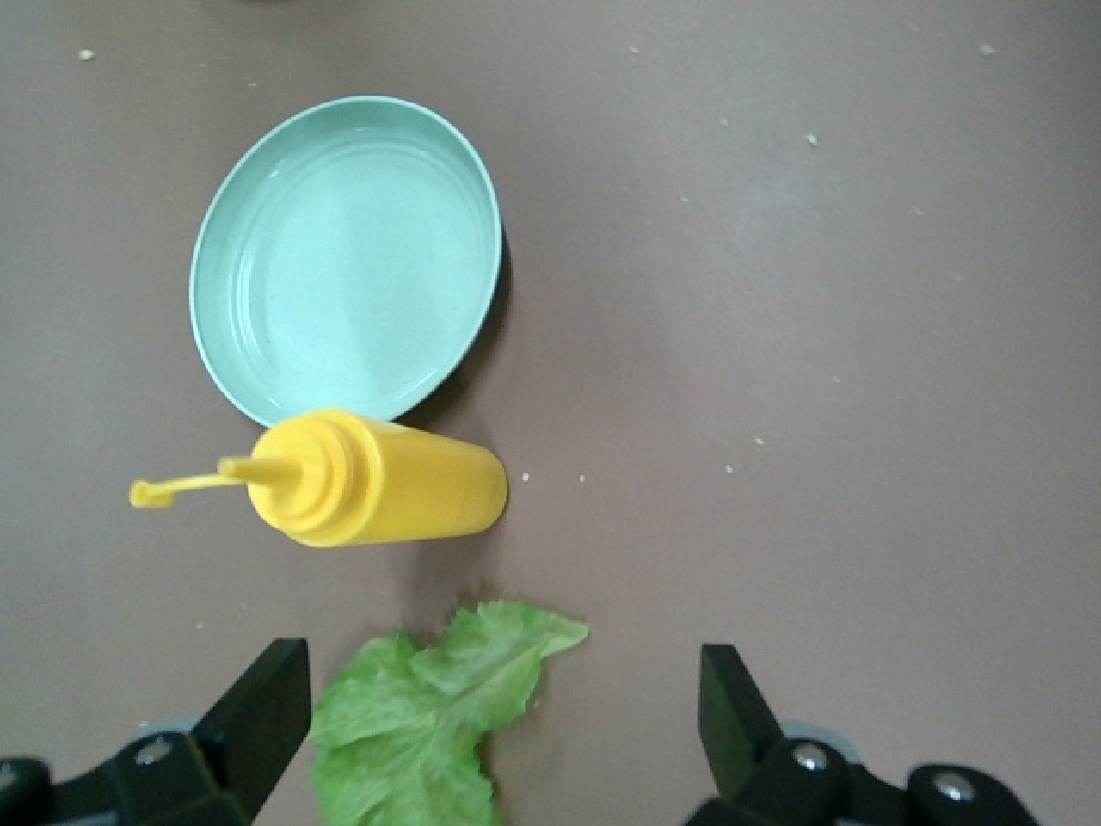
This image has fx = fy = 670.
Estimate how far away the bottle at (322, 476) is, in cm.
22.5
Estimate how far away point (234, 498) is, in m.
0.401
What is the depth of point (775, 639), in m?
0.308
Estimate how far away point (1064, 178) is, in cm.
30.3
